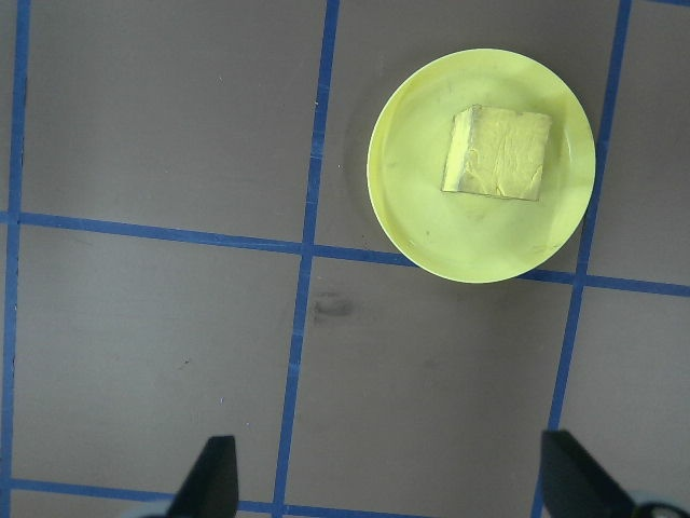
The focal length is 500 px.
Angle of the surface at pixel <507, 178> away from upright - 89 deg
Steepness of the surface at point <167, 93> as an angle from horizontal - 0 deg
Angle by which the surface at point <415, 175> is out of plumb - 89 deg
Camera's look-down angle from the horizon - 82 deg
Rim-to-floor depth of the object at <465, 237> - 14 mm
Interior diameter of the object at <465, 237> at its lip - 175 mm
